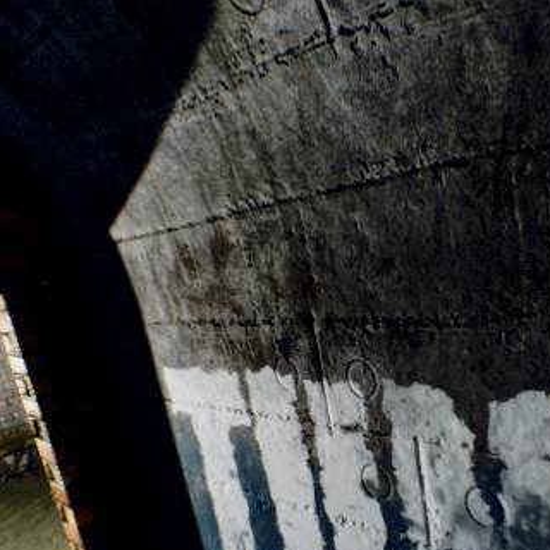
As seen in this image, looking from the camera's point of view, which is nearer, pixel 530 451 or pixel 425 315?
pixel 530 451

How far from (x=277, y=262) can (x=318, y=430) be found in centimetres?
54

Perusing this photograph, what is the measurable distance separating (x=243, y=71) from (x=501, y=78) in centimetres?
69

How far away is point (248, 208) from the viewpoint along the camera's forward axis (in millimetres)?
1754

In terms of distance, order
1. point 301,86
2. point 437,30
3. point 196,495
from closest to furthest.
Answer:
1. point 437,30
2. point 301,86
3. point 196,495

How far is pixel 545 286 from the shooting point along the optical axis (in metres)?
1.08

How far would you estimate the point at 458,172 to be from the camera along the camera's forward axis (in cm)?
120

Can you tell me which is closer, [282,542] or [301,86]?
[301,86]

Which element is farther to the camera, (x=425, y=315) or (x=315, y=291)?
(x=315, y=291)

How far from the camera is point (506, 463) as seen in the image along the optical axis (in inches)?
47.1

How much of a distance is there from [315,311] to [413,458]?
51 cm

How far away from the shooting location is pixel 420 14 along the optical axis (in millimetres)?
1146

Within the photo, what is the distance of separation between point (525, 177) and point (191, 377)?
1.54 metres

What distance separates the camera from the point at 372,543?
5.25 ft

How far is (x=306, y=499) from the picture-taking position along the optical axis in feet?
5.95

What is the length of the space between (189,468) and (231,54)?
1645 millimetres

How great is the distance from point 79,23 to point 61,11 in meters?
0.05

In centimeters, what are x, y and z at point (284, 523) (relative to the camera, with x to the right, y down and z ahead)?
(3, 92, 194)

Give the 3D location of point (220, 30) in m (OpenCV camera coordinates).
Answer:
(-0.11, -0.57, 1.52)

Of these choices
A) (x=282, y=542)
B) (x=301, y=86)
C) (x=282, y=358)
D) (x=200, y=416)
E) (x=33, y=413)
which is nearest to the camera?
(x=301, y=86)

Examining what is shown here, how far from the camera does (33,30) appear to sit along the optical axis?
6.33ft

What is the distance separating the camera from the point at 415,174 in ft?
4.20

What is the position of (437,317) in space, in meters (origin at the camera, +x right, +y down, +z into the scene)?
(0.40, 0.10, 1.30)
